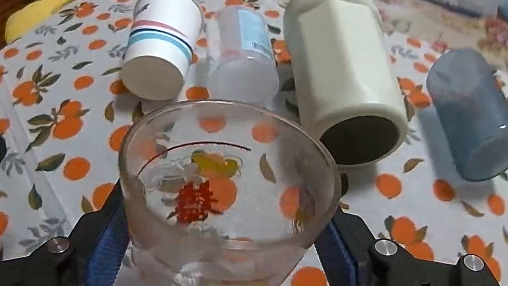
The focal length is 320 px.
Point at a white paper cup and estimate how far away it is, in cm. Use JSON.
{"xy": [166, 24], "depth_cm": 25.3}
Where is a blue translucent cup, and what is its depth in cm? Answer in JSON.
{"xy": [482, 130], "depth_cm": 17.1}
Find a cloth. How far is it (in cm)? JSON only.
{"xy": [51, 93], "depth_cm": 27.6}
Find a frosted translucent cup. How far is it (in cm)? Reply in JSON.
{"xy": [210, 180], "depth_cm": 12.6}
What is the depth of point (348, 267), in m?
0.070
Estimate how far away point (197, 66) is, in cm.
30.5
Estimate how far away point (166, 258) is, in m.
0.080
